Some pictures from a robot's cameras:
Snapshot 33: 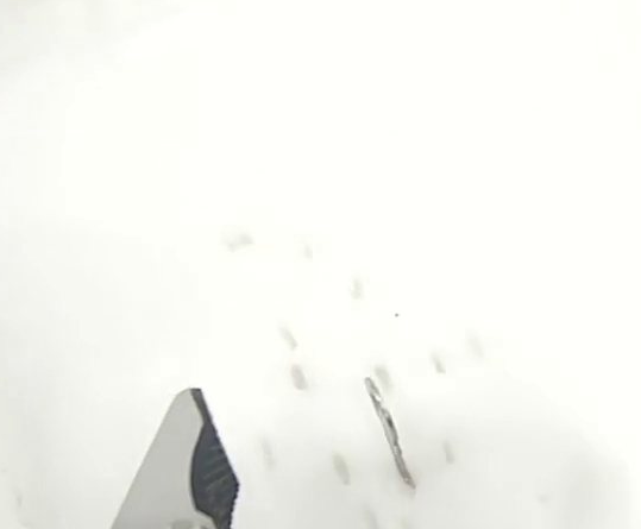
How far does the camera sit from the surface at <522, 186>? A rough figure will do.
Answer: It's roughly 20 cm from the lens.
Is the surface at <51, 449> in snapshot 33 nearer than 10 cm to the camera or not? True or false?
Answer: false
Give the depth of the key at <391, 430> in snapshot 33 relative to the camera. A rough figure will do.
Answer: The depth is 16 cm.
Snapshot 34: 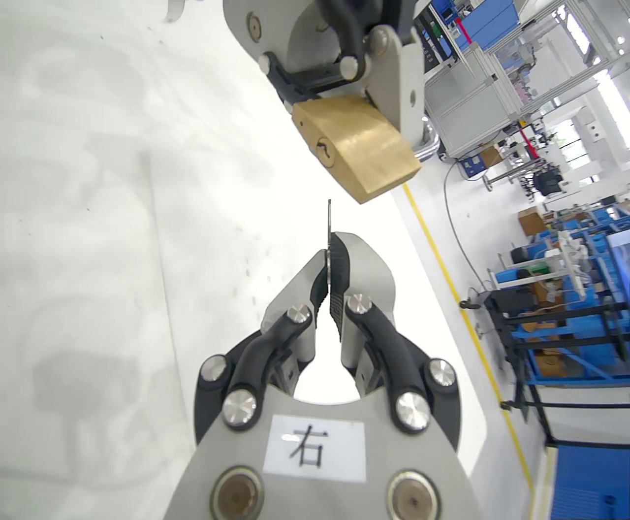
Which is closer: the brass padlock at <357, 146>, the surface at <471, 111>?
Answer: The brass padlock at <357, 146> is nearer the lens.
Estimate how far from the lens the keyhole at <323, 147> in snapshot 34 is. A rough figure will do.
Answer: Somewhere near 9 cm.
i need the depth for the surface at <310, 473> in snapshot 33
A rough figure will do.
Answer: The surface at <310, 473> in snapshot 33 sits about 16 cm away.
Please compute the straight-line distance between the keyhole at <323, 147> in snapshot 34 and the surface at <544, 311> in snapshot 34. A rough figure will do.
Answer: 299 cm
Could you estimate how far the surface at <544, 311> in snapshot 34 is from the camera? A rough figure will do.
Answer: 210 cm from the camera.
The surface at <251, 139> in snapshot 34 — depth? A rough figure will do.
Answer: Estimated at 31 cm.
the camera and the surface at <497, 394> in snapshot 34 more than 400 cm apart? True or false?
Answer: false
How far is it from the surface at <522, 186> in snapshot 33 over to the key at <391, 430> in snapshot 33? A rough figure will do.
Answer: Roughly 10 cm.
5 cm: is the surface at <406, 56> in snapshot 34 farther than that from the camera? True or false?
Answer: true
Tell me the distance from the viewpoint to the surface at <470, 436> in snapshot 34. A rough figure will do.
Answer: 39 cm.
